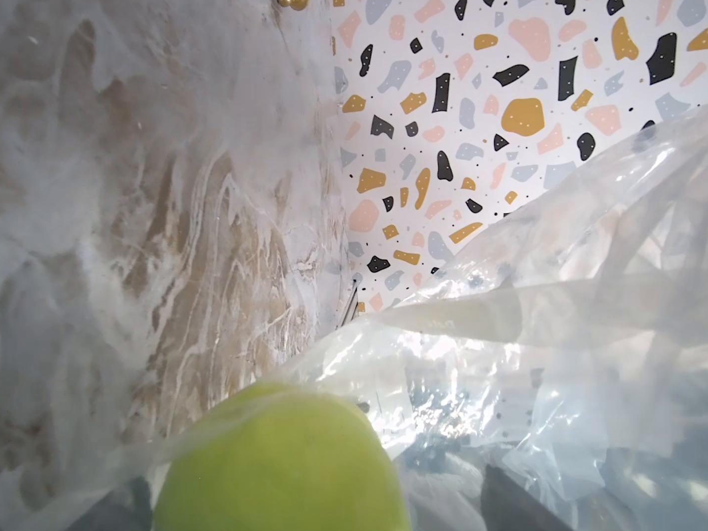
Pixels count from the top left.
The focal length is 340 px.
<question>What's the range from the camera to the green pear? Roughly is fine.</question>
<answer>The green pear is at a depth of 0.08 m.</answer>
